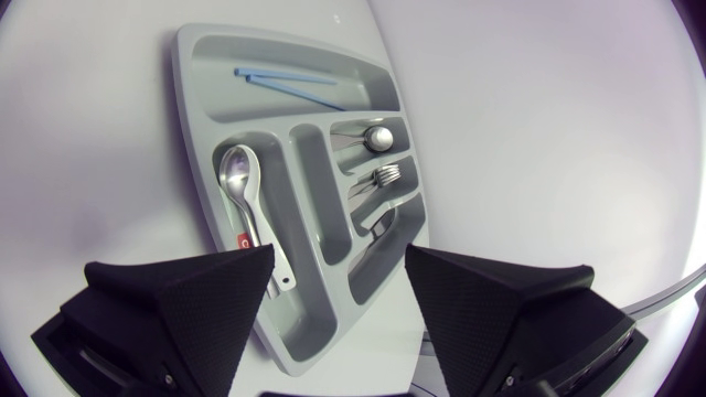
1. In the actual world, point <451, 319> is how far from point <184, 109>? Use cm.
16.9 cm
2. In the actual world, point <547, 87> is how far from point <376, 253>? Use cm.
59.2 cm
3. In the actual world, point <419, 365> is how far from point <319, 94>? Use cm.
99.8 cm
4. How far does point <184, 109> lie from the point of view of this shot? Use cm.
12.6 cm
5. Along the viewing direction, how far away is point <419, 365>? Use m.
0.765 m
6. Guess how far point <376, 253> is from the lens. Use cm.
34.1 cm
